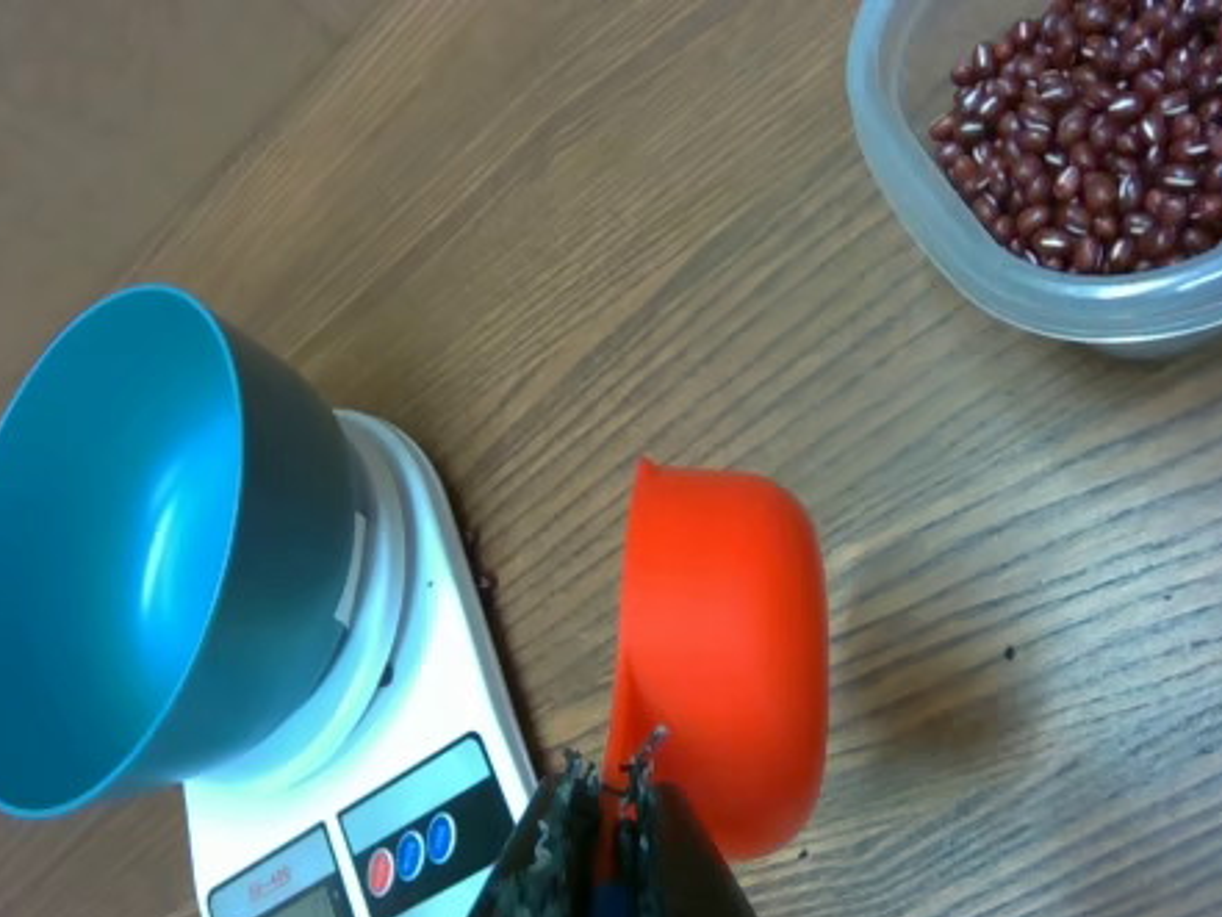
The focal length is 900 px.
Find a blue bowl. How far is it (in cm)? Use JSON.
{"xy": [139, 633], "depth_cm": 34.6}
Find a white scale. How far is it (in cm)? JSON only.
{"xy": [350, 821], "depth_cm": 30.0}
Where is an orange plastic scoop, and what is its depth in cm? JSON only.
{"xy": [719, 594], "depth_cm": 12.2}
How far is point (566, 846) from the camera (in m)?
0.075
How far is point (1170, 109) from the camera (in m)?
0.190
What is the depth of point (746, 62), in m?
0.316
